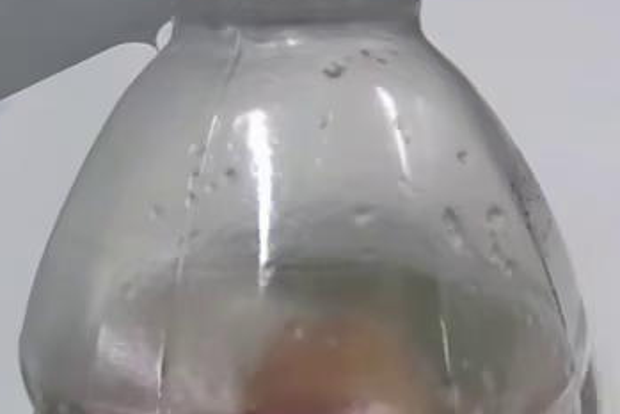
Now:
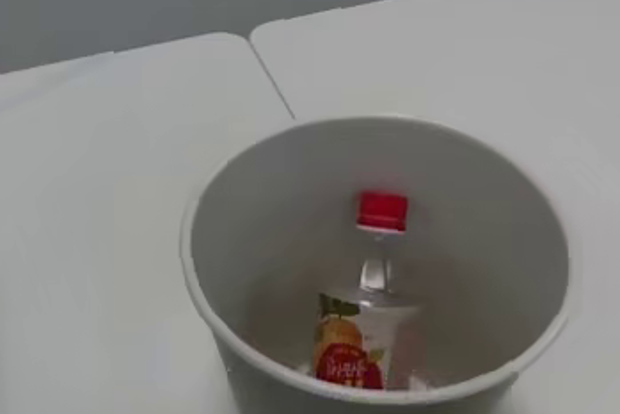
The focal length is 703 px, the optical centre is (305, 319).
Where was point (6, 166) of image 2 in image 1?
out of view
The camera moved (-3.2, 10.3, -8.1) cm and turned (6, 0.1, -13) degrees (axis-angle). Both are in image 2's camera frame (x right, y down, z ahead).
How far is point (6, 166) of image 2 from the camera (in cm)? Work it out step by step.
Same point in image 1: out of view, so can't triangulate
Depth by eye ≈ 72.7 cm
